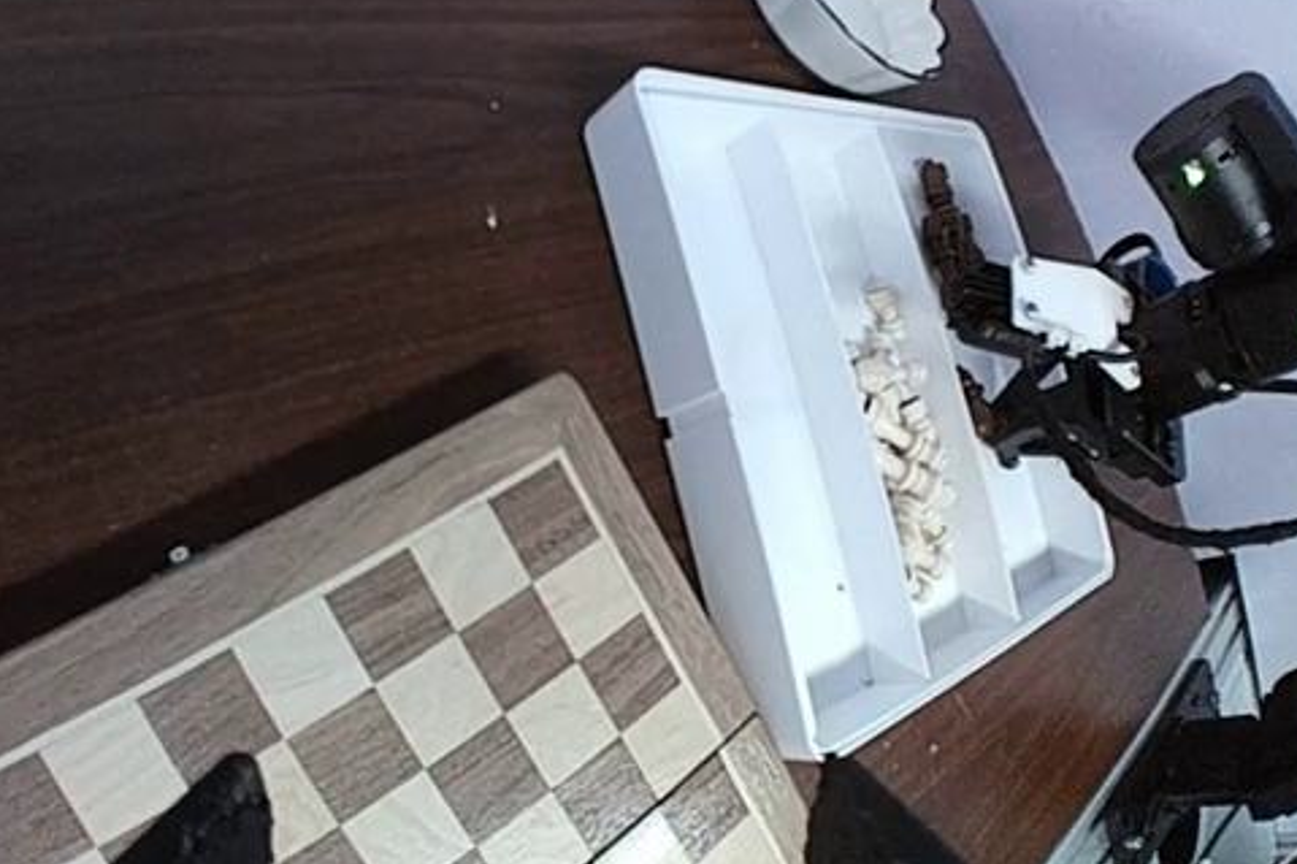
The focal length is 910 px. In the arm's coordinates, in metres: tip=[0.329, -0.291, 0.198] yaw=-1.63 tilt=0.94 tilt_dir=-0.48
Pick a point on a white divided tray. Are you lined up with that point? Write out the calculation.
White divided tray: at (759, 201)
Where the gripper would land if lowered straight down: (255, 735)
Error right in the image ~ 0.204 m
Error up in the image ~ 0.228 m
Image right, in the arm's axes = (cos(yaw), sin(yaw)) = (cos(-1.63), sin(-1.63)) = (-0.059, -0.998)
Image up, in the arm's axes = (-sin(yaw), cos(yaw)) = (0.998, -0.059)
Move = error right * image right + error up * image up = 0.204 * (-0.059, -0.998) + 0.228 * (0.998, -0.059) = (0.216, -0.217) m
Goal = tip + move = (0.329, -0.291) + (0.216, -0.217) = (0.545, -0.508) m
Distance to move = sqrt(0.216**2 + (-0.217)**2) = 0.306 m
Lined up (within 0.02 m)? 0.306 >= 0.02, so no
